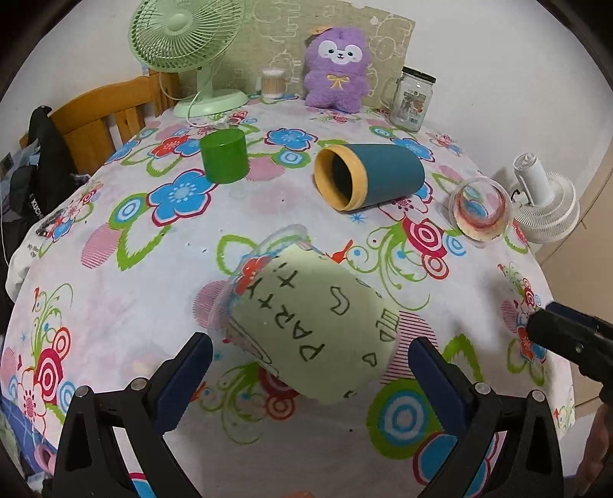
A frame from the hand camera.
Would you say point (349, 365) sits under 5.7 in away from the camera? yes
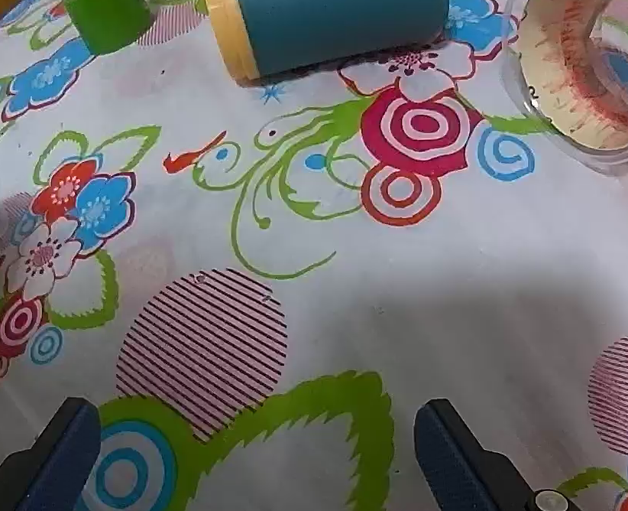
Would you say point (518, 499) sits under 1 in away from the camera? no
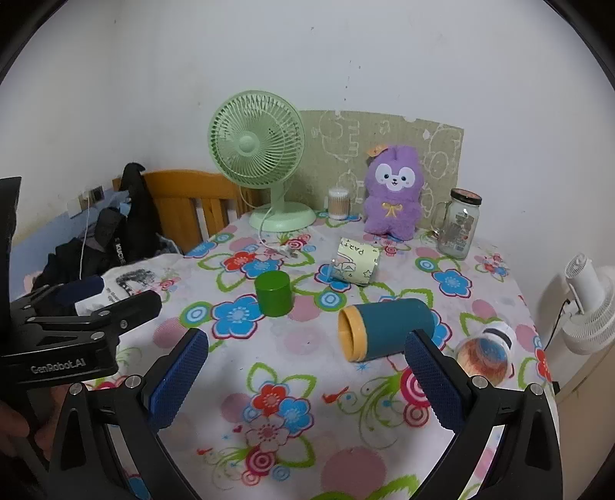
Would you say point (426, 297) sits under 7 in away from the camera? no
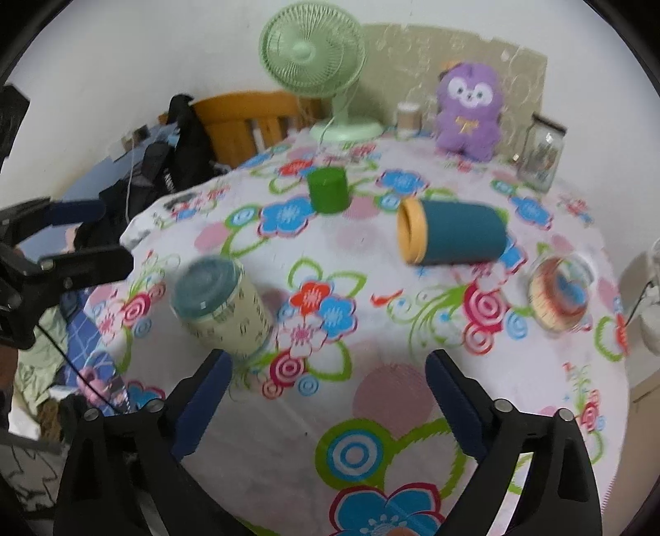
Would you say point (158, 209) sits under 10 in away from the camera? no
